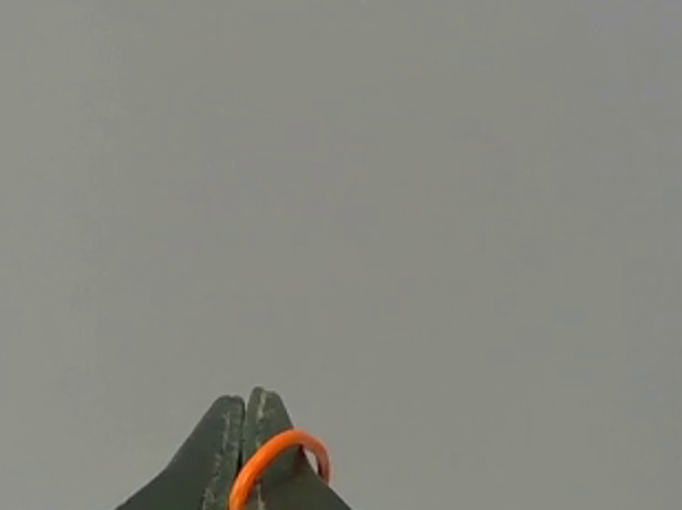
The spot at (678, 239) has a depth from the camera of sixty-two centimetres.
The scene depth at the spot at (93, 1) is sixty-one centimetres.
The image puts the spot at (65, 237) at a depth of sixty-seven centimetres.
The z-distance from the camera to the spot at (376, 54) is sixty centimetres.
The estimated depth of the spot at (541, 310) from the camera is sixty-five centimetres.
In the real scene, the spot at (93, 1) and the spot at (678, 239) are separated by forty-four centimetres, point to point.
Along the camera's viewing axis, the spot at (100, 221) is sixty-six centimetres out.
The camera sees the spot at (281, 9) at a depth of sixty centimetres.
